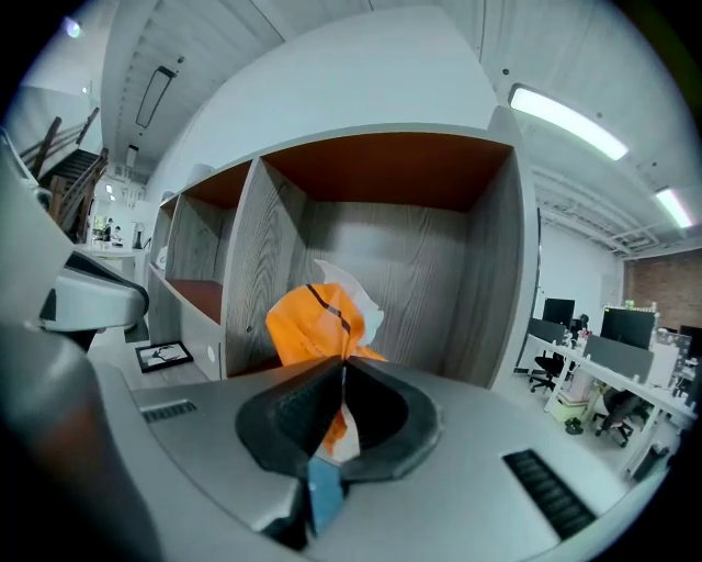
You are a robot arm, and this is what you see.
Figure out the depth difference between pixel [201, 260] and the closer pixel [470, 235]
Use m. Something like 0.168 m.
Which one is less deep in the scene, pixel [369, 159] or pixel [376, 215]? Closer: pixel [369, 159]
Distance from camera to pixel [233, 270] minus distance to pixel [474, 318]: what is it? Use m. Just about 0.025 m.
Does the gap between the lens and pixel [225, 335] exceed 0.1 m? yes
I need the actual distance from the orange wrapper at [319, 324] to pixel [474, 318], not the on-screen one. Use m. I'd say 0.144 m.
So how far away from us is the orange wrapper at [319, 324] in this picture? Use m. 0.143 m, roughly.
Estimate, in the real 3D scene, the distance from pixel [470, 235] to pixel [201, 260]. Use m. Best guess: 0.558 m.
